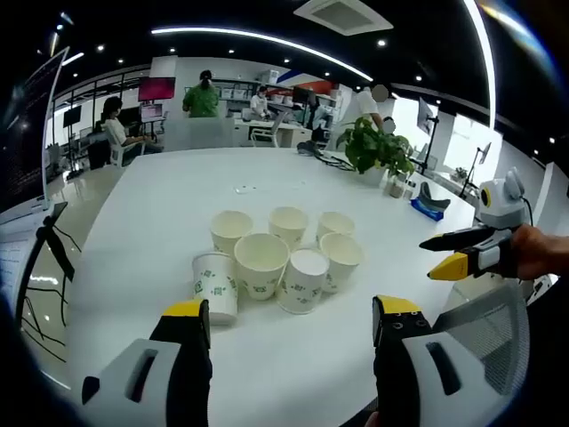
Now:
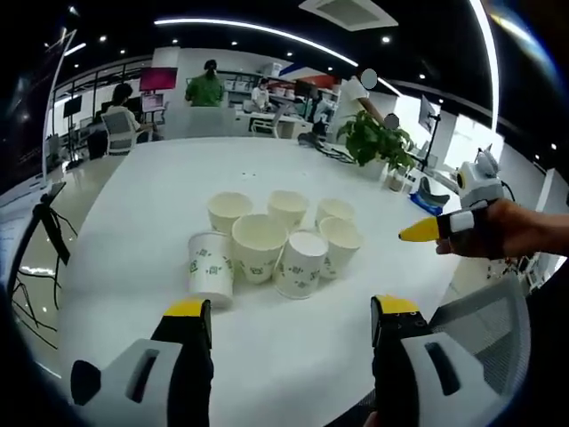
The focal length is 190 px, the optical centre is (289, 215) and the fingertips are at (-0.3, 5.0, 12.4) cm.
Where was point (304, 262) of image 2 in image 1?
[306, 281]
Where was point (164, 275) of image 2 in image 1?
[168, 293]
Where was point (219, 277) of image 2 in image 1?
[223, 297]
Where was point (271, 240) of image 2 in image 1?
[273, 260]
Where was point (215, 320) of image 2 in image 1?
[220, 337]
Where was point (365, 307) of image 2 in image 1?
[367, 314]
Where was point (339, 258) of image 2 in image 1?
[340, 272]
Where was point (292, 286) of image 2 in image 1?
[294, 302]
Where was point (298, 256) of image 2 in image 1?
[299, 275]
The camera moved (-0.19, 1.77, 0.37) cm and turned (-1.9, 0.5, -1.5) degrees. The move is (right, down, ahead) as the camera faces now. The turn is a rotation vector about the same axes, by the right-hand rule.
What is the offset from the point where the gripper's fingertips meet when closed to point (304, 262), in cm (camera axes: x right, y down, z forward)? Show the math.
Match in image 1: (306, 281)
Lens distortion: too large to triangulate
Estimated depth: about 22.7 cm
Right of the camera: about 1.8 cm
Down from the camera: about 5.8 cm
Offset = (right, down, depth) - fingertips = (1.8, 5.8, 22.7) - (-0.3, 5.0, 12.4) = (2.1, 0.8, 10.3) cm
Would the fingertips close on that exact spot? no
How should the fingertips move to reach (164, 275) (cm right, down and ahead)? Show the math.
Match in image 1: (168, 293)
Lens distortion: too large to triangulate
Estimated depth: about 23.0 cm
Right of the camera: about -18.9 cm
Down from the camera: about 9.0 cm
Offset = (right, down, depth) - fingertips = (-18.9, 9.0, 23.0) - (-0.3, 5.0, 12.4) = (-18.6, 4.0, 10.6) cm
Would the fingertips close on that exact spot? no
